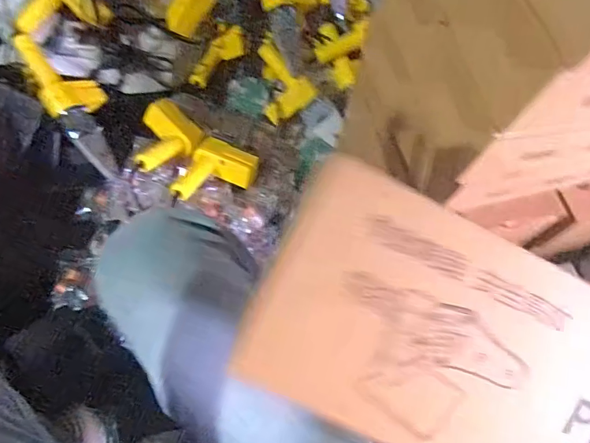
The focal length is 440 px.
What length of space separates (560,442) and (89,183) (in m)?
0.79

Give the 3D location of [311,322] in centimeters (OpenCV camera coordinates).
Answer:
(0.9, 5.1, 22.2)

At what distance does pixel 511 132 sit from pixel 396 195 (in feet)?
0.61

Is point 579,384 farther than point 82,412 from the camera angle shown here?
No

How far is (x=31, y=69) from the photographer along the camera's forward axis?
76.5cm

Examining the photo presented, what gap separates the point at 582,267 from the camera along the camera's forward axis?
2.676 feet

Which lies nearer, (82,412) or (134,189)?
(82,412)

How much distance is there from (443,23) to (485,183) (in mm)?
155

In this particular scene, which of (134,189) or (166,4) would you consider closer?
(134,189)

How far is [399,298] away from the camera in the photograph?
224 mm

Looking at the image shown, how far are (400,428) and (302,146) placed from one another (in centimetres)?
74.6

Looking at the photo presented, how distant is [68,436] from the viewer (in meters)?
0.63

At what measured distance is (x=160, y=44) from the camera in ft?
2.82

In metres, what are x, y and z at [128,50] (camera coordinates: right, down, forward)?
(-0.314, -0.322, 0.823)

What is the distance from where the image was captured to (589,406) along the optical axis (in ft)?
0.78

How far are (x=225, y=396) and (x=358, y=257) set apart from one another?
0.599 feet

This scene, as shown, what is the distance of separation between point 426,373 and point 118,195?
27.62 inches

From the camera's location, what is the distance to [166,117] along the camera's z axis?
79.9cm

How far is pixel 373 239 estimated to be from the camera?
217 millimetres

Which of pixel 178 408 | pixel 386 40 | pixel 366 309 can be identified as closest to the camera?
pixel 366 309

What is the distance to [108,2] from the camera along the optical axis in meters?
0.76

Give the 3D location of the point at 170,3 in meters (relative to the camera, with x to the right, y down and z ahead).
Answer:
(-0.238, -0.417, 0.832)

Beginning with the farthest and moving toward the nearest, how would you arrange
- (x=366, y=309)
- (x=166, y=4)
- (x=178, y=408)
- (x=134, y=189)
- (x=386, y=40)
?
(x=166, y=4)
(x=134, y=189)
(x=386, y=40)
(x=178, y=408)
(x=366, y=309)
